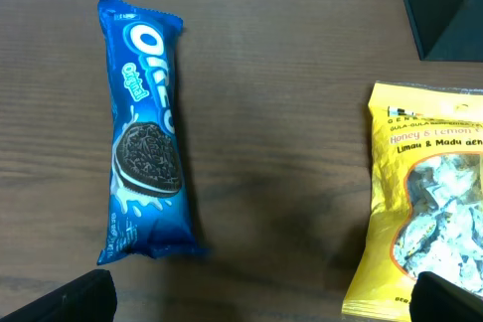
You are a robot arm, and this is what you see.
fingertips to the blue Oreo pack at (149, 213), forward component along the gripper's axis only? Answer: Roughly 2.6 inches.
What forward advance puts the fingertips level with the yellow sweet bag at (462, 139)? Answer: 3.9 inches forward.
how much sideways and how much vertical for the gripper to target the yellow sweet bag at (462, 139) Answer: Correction is 4.5 inches to the right and 0.4 inches up.
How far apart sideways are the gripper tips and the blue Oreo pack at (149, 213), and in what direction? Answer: I'd say 2.2 inches to the left.
